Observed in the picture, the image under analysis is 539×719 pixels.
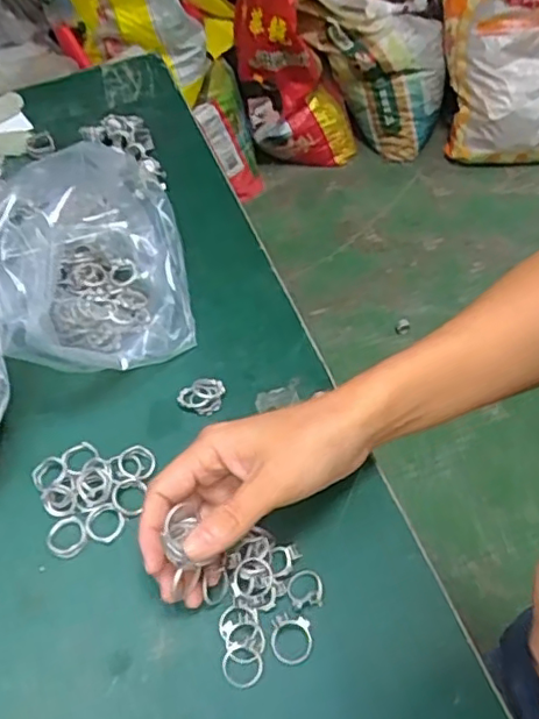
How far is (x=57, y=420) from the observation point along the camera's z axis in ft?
1.45

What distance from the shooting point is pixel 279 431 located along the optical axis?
0.34 m

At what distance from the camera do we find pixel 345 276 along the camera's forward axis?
1528 millimetres

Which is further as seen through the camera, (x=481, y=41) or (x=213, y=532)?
(x=481, y=41)

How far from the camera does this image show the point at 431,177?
1742 millimetres

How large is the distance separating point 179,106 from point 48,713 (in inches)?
20.62

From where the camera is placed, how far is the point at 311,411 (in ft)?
1.13

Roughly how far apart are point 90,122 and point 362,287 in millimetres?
935

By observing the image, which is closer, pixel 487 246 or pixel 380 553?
pixel 380 553

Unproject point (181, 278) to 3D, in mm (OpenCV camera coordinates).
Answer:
(-61, -56, 469)

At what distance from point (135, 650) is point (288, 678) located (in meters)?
0.08

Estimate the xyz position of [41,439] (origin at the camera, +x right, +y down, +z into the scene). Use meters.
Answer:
(-0.144, 0.051, 0.432)

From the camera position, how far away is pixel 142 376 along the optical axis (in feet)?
1.47

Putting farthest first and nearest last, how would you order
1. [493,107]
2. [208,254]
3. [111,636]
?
[493,107] > [208,254] > [111,636]

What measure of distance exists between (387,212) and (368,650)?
4.773ft

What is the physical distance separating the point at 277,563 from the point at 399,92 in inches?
63.20

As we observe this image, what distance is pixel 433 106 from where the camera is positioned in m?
1.75

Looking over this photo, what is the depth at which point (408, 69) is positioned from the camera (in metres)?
1.69

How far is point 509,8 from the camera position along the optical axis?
5.053 ft

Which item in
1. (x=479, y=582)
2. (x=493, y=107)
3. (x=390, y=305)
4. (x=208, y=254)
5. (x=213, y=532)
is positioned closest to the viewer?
(x=213, y=532)

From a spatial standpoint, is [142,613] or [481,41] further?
[481,41]

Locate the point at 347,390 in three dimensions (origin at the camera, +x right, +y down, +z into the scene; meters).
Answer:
(0.042, 0.017, 0.352)

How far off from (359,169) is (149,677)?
1.63m
